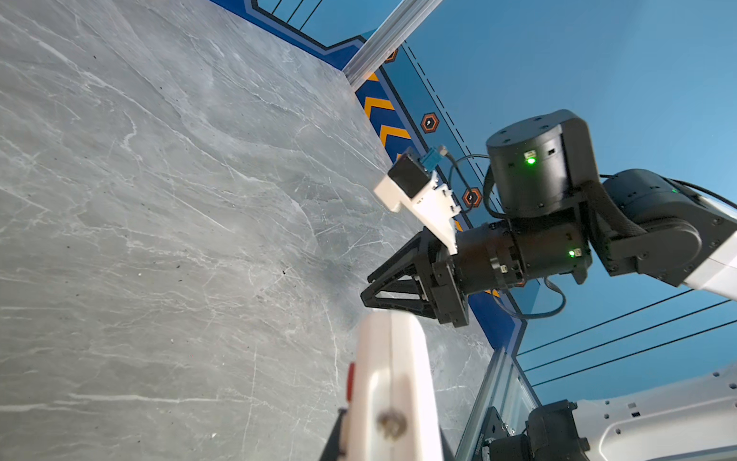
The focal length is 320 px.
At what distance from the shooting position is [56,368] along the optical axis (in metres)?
0.192

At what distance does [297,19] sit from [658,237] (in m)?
0.677

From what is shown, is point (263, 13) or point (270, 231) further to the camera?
point (263, 13)

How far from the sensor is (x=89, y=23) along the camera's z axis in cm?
32.6

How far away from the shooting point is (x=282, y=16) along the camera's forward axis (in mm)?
627

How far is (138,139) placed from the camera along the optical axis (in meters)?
0.302

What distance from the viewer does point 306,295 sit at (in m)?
0.358

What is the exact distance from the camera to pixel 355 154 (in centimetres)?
62.4

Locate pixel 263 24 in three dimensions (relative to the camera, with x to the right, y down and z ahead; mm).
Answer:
(-186, -344, 602)

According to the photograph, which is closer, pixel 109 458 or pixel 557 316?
pixel 109 458

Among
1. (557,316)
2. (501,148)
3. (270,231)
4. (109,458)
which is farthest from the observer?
(557,316)

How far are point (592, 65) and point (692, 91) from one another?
163 mm

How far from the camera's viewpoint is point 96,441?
0.188 m

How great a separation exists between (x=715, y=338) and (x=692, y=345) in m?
0.036

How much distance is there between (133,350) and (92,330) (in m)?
0.026

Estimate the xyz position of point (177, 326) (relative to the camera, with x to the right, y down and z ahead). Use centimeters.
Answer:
(-14.3, 6.8, 24.9)

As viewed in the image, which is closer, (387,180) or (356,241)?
(387,180)

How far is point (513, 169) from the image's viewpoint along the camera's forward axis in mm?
242

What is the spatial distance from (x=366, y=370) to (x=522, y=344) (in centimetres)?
77.5

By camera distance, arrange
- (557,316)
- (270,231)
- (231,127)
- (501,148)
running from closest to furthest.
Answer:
(501,148) < (270,231) < (231,127) < (557,316)

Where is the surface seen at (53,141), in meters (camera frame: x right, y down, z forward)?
(-0.230, -0.060, 0.251)

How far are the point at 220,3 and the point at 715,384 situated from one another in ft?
2.628

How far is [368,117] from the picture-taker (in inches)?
33.49
